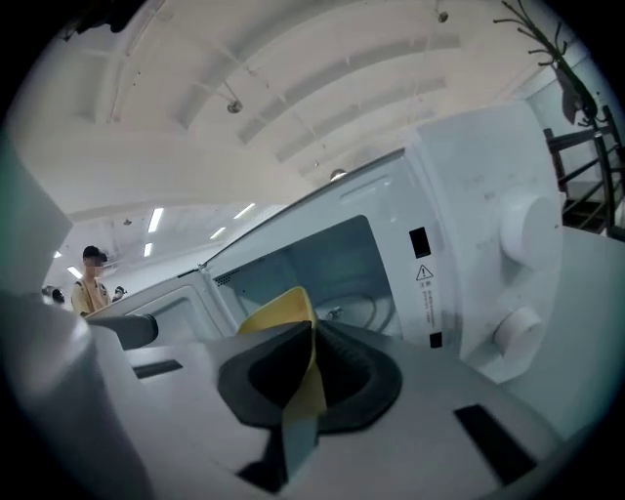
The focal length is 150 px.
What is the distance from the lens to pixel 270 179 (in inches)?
144.03

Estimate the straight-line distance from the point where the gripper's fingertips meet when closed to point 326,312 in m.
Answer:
0.246

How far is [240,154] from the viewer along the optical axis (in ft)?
9.425

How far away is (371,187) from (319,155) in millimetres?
5257

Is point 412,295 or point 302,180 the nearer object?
point 412,295

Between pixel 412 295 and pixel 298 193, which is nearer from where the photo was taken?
pixel 412 295

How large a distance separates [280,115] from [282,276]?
3.751 m

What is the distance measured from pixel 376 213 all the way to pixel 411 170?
3.9cm

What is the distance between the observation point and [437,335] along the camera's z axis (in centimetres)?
10.5

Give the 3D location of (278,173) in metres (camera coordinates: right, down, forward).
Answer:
(-1.048, -2.217, 4.012)

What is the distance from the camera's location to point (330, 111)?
2813mm

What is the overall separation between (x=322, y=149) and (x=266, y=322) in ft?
16.769

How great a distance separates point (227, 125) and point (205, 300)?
142.43 inches

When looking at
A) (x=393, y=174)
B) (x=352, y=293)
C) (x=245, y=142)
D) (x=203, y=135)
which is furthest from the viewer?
(x=245, y=142)

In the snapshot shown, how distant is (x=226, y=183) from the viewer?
245.2cm

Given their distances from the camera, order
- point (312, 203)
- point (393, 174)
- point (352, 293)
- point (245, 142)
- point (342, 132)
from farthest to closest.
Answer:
point (342, 132)
point (245, 142)
point (352, 293)
point (312, 203)
point (393, 174)

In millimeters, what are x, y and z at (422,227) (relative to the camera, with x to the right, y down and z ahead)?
(78, -15, 92)

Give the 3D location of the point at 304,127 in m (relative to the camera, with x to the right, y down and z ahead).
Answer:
(-0.257, -3.061, 3.108)

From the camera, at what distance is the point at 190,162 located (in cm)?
181.5

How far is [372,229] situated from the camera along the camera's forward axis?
0.110m

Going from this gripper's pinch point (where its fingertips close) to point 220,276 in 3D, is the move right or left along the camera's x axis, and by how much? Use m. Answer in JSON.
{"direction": "left", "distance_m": 0.174}

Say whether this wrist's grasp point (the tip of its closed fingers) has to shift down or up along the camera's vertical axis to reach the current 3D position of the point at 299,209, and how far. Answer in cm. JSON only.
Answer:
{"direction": "up", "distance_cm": 8.8}

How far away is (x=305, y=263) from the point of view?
460 mm

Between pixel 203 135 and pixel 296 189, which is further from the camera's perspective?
pixel 296 189

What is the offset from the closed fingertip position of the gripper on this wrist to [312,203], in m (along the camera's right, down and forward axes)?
(0.005, -0.091, 0.016)

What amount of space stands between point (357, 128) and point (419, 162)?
199.26 inches

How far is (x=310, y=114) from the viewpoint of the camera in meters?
2.767
